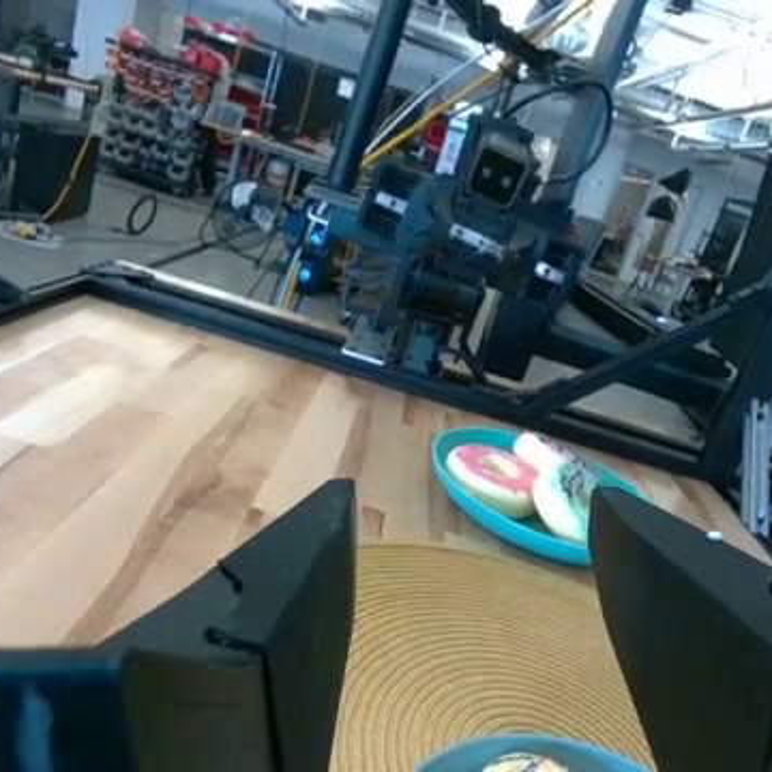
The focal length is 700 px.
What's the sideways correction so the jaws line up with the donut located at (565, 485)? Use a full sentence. To be in line with the donut located at (565, 485), the fingertips should slide 0.091 m to the right.
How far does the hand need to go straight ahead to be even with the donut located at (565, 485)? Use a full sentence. The remaining forward travel before the fingers are even with the donut located at (565, 485) is 0.344 m.
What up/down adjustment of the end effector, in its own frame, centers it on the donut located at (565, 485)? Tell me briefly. You'd move 0.174 m down.
